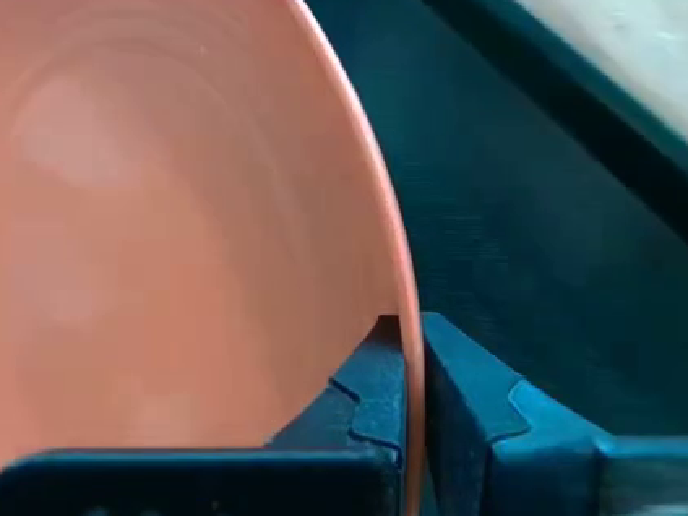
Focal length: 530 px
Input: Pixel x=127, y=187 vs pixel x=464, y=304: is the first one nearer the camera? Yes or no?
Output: yes
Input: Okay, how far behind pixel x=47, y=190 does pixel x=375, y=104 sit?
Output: approximately 93 mm
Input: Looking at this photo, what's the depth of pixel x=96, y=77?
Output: approximately 150 mm
